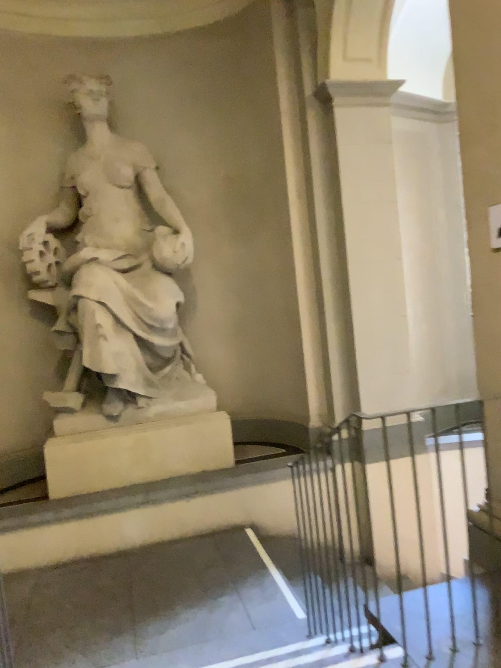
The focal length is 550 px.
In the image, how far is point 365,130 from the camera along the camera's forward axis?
4809 mm

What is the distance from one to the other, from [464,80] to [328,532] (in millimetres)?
2285

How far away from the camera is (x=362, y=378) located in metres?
4.95

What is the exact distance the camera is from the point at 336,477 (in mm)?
2441

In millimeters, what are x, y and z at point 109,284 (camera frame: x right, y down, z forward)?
(-1161, -390, 4527)

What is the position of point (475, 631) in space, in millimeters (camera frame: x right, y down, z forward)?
(928, 1243, 2297)

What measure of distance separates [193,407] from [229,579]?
1.52 meters

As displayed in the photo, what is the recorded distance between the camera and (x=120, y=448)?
15.3 feet

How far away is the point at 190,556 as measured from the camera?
14.3 ft

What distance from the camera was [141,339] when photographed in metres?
4.74

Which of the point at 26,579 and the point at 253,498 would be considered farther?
the point at 253,498

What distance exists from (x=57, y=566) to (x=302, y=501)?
2446 millimetres

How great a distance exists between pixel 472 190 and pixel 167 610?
313 cm

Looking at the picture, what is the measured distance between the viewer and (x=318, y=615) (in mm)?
3127

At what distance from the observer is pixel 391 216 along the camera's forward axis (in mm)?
4922

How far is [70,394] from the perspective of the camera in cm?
470

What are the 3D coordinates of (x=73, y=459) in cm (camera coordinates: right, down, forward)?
(-147, 105, 455)

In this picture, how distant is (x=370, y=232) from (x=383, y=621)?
10.7 ft

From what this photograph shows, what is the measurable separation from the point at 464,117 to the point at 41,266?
3.43 metres
